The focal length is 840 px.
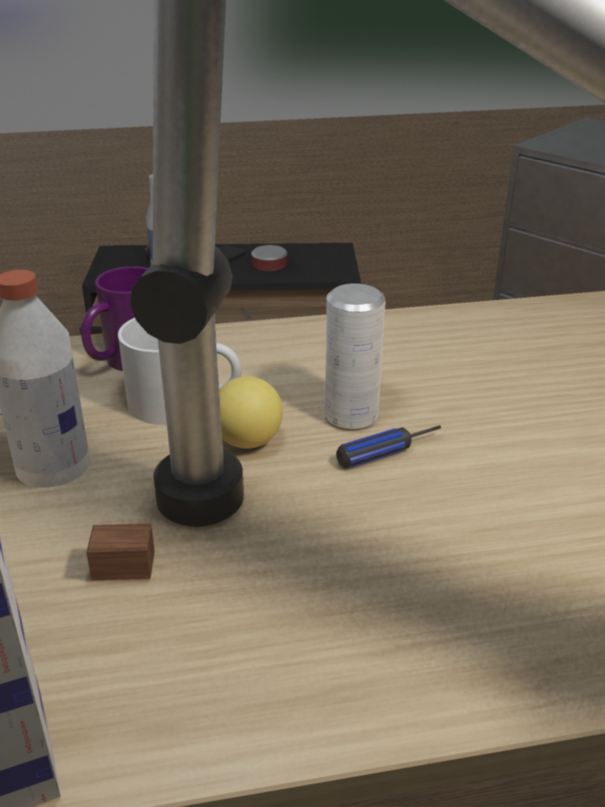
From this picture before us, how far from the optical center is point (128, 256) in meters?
2.059

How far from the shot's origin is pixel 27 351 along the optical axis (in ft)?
2.197

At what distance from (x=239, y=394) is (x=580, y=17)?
17.22 inches

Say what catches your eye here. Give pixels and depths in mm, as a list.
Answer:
- can [354,355]: 764 mm
- block [120,552]: 627 mm

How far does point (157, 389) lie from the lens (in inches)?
31.48

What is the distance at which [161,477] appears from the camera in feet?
2.277

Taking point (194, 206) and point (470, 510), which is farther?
point (470, 510)

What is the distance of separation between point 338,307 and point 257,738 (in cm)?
37.2

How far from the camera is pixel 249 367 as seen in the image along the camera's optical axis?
0.914m

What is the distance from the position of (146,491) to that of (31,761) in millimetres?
293

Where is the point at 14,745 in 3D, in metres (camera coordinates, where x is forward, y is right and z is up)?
(0.458, -0.157, -0.187)

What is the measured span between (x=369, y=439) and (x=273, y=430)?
3.43 inches

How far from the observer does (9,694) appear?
1.435 feet

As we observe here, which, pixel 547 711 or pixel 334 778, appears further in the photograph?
pixel 547 711

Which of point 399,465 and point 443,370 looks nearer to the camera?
point 399,465

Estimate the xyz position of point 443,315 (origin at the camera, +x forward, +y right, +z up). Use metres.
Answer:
(1.019, 0.172, 0.107)

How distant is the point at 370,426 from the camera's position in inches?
32.24

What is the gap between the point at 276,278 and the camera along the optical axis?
6.400ft
